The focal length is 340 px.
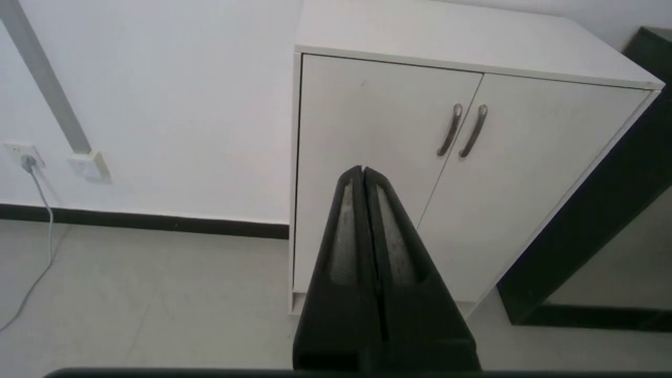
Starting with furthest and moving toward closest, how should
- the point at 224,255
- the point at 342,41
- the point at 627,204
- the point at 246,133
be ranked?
1. the point at 224,255
2. the point at 246,133
3. the point at 627,204
4. the point at 342,41

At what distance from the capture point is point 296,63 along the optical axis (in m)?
0.45

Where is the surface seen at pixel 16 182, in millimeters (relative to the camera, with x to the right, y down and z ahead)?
(-969, -30, 1037)

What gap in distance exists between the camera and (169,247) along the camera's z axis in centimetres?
113.9

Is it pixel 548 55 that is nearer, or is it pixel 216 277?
pixel 548 55

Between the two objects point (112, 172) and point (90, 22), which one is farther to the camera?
point (112, 172)

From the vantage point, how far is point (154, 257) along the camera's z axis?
111.0cm

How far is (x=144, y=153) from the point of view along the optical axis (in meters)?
0.96

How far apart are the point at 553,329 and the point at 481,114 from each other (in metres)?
0.95

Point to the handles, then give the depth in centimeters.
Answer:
(453,131), 54.0 centimeters

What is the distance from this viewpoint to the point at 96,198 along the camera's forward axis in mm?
1084

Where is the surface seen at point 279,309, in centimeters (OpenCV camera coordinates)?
(-16.6, 35.8, 104.6)

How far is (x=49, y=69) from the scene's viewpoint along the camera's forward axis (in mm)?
779

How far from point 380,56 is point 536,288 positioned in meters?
0.85

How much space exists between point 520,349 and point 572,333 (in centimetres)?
21.1

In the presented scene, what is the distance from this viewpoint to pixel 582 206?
2.690ft

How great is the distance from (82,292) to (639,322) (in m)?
1.80

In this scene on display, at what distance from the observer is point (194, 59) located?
76.6 centimetres
